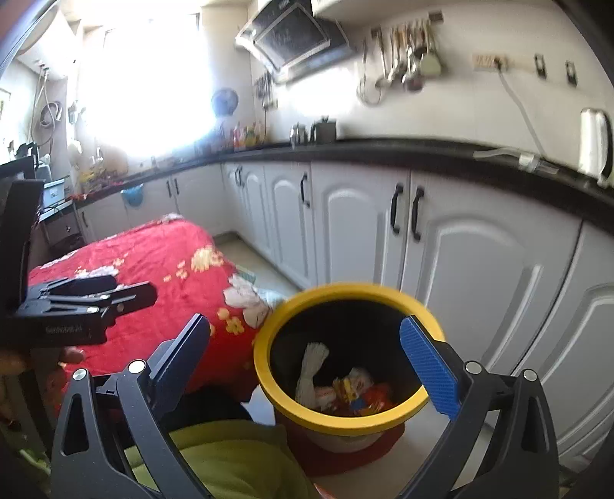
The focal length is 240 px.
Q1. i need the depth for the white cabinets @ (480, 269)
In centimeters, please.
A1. The white cabinets @ (480, 269) sits about 38.5 cm away.

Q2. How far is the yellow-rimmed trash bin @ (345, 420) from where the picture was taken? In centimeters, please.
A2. 19.8 cm, roughly.

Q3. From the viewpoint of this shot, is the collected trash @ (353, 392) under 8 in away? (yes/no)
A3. no

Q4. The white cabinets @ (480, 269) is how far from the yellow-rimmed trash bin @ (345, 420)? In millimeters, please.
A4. Just about 394 mm.

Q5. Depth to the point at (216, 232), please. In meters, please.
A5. I'd say 1.885 m.

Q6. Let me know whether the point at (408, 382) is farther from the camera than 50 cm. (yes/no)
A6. no

